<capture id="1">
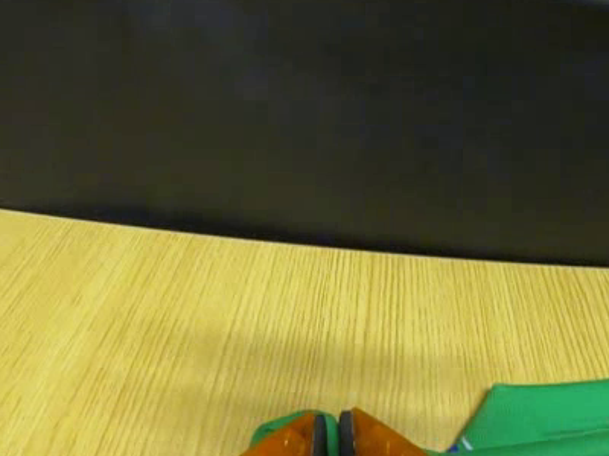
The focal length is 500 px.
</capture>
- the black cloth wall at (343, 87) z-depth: 0.208 m
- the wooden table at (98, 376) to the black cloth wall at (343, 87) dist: 0.187 m
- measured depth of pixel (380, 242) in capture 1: 0.272 m
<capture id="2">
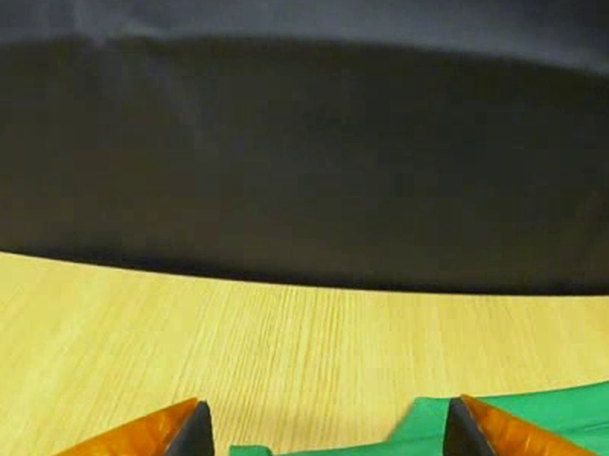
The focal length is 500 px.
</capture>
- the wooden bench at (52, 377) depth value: 0.192 m
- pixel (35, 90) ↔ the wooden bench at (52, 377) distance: 0.165 m
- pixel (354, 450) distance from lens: 0.168 m
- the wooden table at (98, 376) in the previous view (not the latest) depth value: 0.203 m
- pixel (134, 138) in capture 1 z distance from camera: 0.249 m
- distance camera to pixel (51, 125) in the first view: 0.253 m
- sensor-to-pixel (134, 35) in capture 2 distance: 0.199 m
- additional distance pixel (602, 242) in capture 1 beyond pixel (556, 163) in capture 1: 0.033 m
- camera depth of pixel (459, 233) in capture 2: 0.236 m
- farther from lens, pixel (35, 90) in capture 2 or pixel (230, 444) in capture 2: pixel (35, 90) in capture 2
